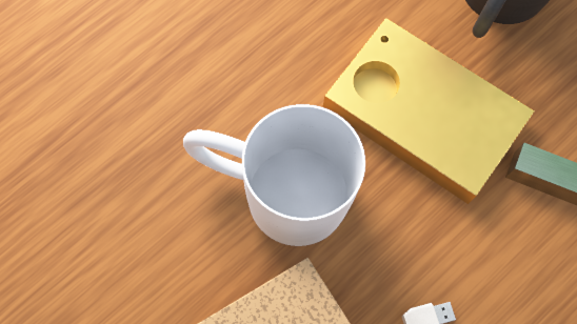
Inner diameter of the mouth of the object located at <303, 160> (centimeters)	6.8 cm
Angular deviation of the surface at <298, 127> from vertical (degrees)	1°
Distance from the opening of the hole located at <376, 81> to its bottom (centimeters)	1.1 cm
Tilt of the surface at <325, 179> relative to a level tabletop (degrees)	0°
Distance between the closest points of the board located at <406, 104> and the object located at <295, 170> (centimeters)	3.1 cm
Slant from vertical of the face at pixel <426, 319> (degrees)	90°
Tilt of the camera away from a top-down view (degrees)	21°
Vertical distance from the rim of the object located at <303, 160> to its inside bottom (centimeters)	6.3 cm
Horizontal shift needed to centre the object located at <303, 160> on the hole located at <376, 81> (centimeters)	9.4 cm
